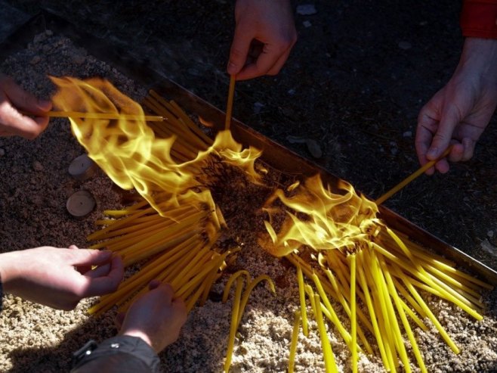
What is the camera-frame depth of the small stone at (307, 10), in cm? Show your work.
Edge pixels: (296, 10), (316, 9)
True span across the line of sight ≈ 4.1 cm
Span in the image = √((316 - 296)² + (10 - 9)²) = 20 px
Focal length ≈ 520 px
Distance = focal length · true span / span in the image = 520 · 4.1 / 20 = 106.6 cm
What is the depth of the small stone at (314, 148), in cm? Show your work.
Edge pixels: (310, 138), (318, 158)
True span across the line of sight ≈ 3.5 cm
Span in the image = √((318 - 310)² + (158 - 138)²) = 22 px
Distance = focal length · true span / span in the image = 520 · 3.5 / 22 = 82.7 cm
